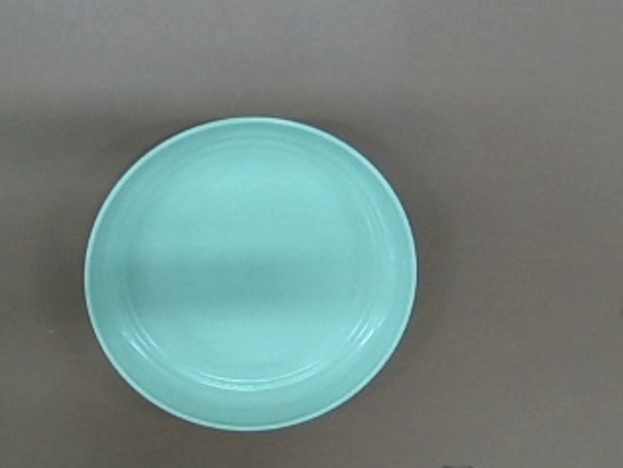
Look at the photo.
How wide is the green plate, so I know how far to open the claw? roughly 19.7cm
